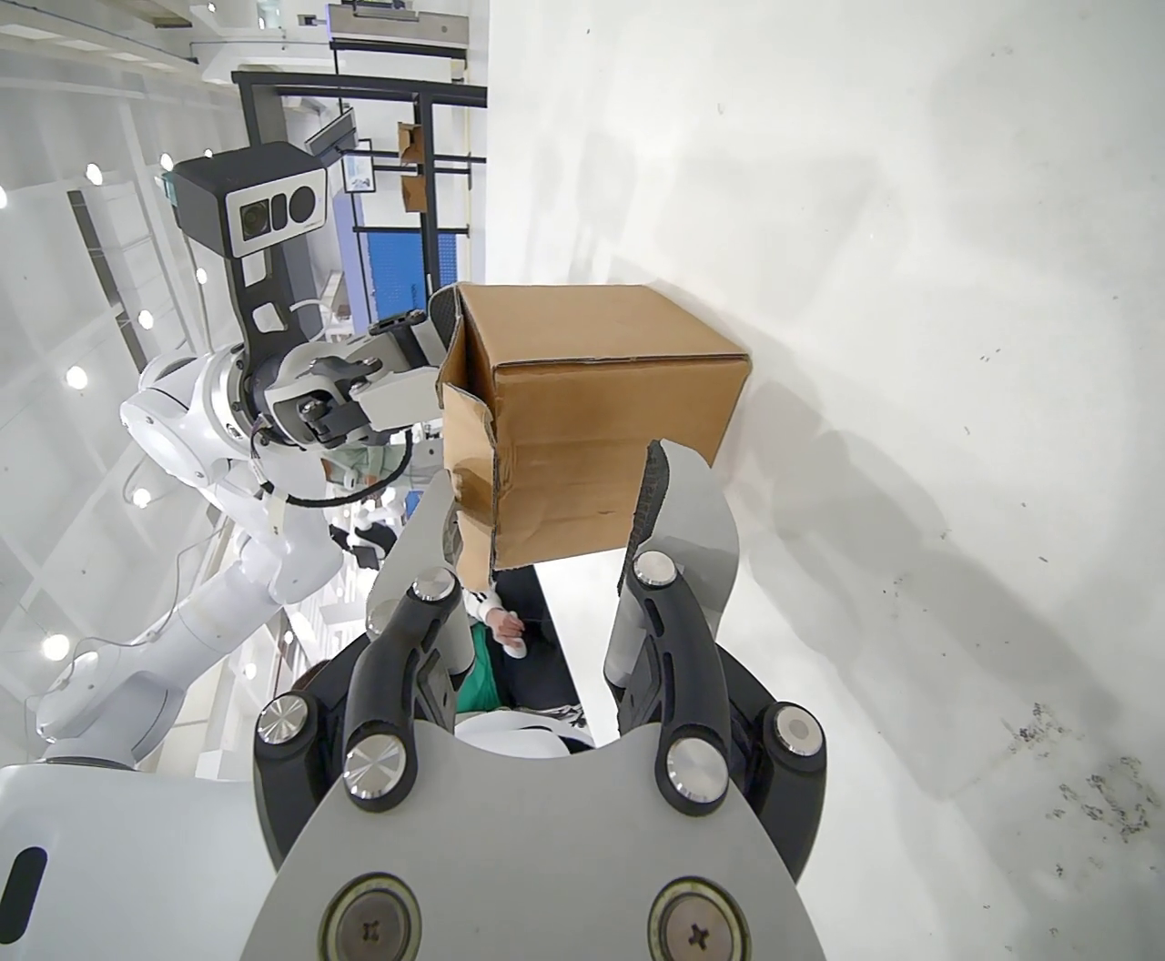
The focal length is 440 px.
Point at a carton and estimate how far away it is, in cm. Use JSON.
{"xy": [589, 429], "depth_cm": 13.0}
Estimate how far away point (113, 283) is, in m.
3.656
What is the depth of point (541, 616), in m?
1.276
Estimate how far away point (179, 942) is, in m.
0.289
